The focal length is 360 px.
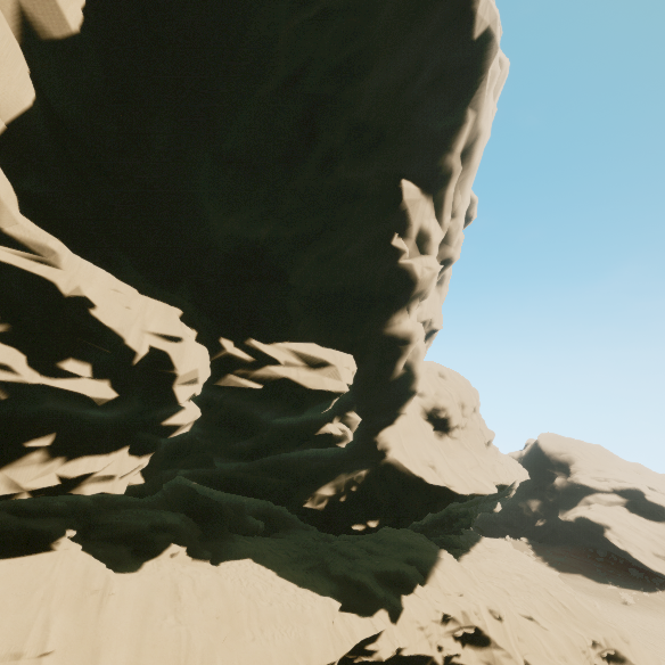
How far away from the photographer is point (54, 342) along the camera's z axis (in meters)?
9.40

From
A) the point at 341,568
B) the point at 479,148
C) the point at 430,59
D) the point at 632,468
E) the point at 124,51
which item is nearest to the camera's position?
the point at 124,51

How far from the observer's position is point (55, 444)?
10.3 m

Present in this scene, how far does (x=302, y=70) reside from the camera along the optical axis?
15.7m

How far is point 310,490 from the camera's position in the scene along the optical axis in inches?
865

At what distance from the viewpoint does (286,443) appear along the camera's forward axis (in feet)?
65.2

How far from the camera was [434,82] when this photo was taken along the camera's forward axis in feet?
58.3

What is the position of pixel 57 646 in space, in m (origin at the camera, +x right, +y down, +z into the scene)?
(-6.47, 7.36, 8.88)

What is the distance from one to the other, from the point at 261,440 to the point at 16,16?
17338 mm

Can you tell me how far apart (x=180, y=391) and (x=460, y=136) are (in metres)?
20.2

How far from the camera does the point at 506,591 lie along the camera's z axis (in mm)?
23963

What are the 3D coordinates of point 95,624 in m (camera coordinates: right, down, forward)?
(-6.36, 7.80, 10.08)

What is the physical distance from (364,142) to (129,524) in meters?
20.1

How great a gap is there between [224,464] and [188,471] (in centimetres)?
204

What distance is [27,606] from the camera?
9.31 m

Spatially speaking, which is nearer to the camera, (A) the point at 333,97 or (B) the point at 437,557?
(A) the point at 333,97

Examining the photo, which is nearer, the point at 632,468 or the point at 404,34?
the point at 404,34

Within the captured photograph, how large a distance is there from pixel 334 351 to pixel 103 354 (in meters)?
10.1

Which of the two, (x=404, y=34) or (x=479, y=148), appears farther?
(x=479, y=148)

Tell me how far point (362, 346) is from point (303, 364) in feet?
17.7

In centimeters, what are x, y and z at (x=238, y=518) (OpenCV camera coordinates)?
(-1141, 2253, 4516)

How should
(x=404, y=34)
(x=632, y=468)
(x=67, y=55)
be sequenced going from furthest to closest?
(x=632, y=468) → (x=404, y=34) → (x=67, y=55)

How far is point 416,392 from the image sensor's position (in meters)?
24.8
